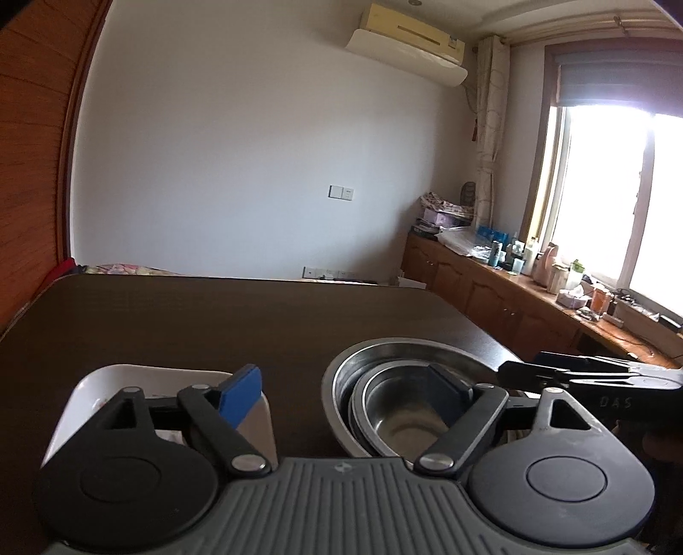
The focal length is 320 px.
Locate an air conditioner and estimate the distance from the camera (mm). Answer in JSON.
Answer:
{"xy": [409, 41], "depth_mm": 1613}

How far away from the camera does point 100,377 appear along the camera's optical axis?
0.180 metres

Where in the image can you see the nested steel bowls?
[399,399]

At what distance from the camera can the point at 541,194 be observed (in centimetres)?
165.0

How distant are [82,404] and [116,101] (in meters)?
2.238

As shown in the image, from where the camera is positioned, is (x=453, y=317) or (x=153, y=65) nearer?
(x=453, y=317)

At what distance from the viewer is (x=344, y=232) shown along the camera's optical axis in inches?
86.97

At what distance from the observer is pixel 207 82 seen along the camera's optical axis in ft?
5.059

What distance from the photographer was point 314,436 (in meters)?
0.226

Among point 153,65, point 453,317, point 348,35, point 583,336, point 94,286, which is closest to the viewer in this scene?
point 94,286

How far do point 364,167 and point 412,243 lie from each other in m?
0.659

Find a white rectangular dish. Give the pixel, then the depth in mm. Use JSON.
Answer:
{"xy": [127, 377], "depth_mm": 196}

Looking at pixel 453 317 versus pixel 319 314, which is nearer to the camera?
pixel 319 314

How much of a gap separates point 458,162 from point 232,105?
5.590 feet

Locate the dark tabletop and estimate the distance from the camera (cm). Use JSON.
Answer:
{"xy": [239, 316], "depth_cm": 37.4}

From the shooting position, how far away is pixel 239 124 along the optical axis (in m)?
1.725

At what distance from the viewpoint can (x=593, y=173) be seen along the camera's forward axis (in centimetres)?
136.9

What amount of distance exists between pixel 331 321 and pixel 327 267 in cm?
188.2

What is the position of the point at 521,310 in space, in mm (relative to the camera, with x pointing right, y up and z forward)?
(829, -67, 1351)

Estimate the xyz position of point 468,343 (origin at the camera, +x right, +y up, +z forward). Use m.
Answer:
(0.173, -0.066, 0.424)

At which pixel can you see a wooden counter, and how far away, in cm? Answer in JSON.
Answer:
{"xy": [533, 294], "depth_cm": 128.7}

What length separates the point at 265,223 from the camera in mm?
2025
